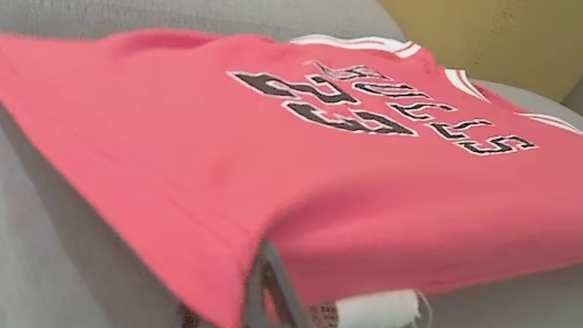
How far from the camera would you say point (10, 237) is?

Point (10, 237) sits 15.9 cm from the camera.

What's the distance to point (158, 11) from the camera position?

The range from the camera to point (158, 11) is 47.8 cm.

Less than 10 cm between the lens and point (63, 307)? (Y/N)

N.

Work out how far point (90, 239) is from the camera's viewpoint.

The camera sees point (90, 239) at a depth of 17.3 cm.

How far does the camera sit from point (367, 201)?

Measured from the camera, point (367, 201) is 17.7 cm away.

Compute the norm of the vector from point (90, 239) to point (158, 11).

distance from point (90, 239) to point (158, 11) is roughly 34.8 cm

